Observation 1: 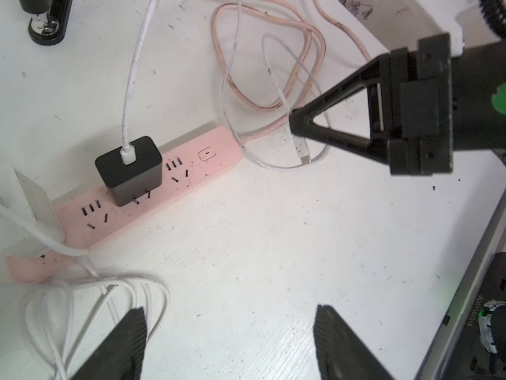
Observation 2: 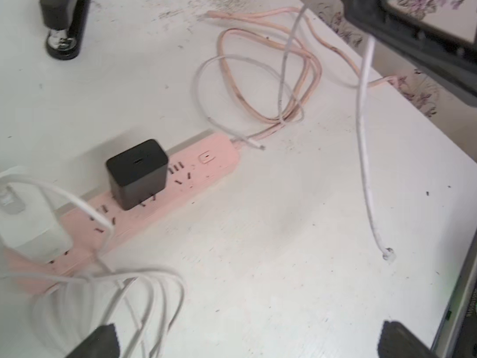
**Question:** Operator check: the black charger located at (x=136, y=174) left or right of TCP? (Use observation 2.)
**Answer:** I'd say left.

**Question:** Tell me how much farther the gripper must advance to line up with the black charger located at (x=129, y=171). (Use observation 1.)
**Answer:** 0.130 metres along the approach axis.

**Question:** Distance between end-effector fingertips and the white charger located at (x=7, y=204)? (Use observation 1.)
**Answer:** Around 0.179 metres, I'd say.

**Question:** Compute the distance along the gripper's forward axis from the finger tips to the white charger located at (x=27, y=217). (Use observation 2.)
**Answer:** Approximately 0.107 metres.

